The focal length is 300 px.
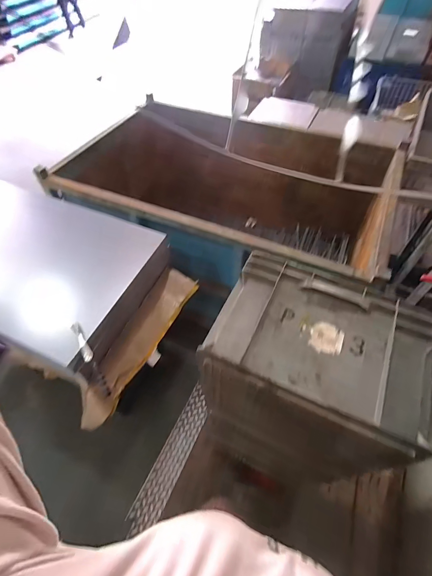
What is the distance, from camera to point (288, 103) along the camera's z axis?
239.6 cm

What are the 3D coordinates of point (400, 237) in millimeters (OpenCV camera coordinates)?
(1413, -386, 2275)

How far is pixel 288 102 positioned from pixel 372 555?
279.6 cm

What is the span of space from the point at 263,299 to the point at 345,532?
3.401ft

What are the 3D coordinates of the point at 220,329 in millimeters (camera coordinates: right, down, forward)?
(9, 80, 579)

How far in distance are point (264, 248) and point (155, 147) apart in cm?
137.1

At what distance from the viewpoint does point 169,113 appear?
2.010m

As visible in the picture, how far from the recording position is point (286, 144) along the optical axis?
70.76 inches

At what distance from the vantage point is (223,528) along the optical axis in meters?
0.263

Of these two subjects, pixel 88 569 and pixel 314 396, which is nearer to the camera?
pixel 88 569

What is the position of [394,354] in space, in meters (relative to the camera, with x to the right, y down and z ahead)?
(0.315, 0.117, 0.525)

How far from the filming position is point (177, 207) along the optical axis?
7.708ft

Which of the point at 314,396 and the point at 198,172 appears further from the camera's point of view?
the point at 198,172

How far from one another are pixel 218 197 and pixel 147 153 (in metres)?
0.606

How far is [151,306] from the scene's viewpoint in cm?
129.0

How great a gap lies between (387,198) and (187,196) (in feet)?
4.683

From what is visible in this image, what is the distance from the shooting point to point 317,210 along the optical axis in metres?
2.124

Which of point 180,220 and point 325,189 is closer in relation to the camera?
point 180,220

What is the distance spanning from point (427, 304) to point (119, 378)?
1.424m

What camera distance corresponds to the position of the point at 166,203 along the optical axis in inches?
91.69

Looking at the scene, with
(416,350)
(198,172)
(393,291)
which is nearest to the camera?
(416,350)

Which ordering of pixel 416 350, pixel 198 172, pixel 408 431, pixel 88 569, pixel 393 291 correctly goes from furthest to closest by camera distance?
1. pixel 198 172
2. pixel 393 291
3. pixel 416 350
4. pixel 408 431
5. pixel 88 569

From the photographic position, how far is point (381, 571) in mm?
1060
